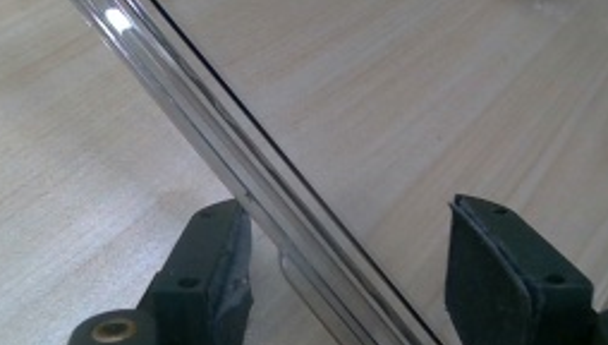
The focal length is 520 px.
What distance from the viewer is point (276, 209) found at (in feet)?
0.409

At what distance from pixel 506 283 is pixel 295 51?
0.094 meters

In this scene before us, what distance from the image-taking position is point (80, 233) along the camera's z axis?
11.1cm

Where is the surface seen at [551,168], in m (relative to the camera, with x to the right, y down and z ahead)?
(0.072, -0.001, 0.151)

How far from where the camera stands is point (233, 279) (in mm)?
82

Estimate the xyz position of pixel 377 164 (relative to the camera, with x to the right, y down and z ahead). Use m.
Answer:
(0.019, -0.002, 0.138)

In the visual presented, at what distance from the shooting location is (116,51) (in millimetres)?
134

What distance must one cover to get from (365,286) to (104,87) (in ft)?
0.262

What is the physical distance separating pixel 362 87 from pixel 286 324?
0.071 meters

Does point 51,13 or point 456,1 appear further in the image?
point 456,1

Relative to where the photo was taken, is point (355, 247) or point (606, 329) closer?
point (606, 329)

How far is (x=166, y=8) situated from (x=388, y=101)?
6.7 centimetres

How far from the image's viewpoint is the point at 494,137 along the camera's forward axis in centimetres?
15.2

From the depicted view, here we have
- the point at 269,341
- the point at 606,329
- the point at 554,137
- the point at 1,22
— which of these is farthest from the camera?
the point at 554,137

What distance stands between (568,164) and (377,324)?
8.1 cm

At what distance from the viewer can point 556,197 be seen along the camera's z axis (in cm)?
14.7

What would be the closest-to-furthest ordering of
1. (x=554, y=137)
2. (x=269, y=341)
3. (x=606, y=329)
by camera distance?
(x=606, y=329) < (x=269, y=341) < (x=554, y=137)

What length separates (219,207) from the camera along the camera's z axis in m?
0.093

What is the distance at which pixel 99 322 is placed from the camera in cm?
6.6

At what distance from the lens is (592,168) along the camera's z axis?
156 millimetres

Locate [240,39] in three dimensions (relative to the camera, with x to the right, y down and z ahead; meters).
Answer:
(-0.018, -0.037, 0.146)

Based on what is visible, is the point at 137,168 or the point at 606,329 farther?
the point at 137,168
